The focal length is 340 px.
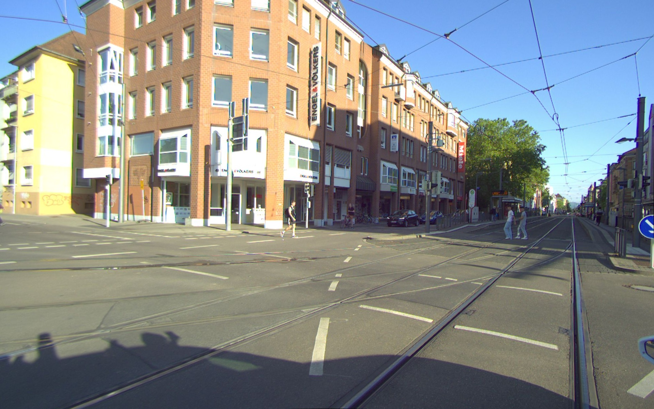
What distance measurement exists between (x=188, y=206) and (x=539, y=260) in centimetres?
2002

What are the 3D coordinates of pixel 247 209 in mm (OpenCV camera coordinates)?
(-6982, 231, 28378)

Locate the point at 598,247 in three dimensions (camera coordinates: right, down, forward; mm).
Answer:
(10374, 1501, 12904)

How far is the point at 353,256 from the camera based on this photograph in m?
9.55

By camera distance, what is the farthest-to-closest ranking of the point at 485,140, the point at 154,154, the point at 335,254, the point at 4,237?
the point at 485,140
the point at 154,154
the point at 4,237
the point at 335,254

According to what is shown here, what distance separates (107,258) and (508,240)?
15.3m

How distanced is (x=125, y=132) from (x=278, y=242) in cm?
2092

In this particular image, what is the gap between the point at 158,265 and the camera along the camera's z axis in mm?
7412

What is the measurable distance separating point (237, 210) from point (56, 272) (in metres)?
18.9

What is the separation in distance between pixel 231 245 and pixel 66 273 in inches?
204

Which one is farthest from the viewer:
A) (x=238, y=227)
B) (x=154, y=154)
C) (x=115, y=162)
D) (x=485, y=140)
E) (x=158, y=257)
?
(x=485, y=140)

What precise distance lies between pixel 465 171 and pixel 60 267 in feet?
249

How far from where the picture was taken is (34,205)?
104 ft

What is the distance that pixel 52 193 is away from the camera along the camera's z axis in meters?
32.4

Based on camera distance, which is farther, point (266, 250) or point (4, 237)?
point (4, 237)

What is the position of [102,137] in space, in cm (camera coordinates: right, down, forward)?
(-1840, -543, 2711)

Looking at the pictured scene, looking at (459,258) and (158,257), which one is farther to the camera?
(459,258)

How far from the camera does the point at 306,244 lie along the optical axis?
1192cm

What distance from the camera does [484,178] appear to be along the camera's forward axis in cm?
6692

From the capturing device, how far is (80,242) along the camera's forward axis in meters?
11.6

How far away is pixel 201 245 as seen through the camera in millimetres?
11167

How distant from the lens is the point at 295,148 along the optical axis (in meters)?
24.0

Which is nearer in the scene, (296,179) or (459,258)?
(459,258)
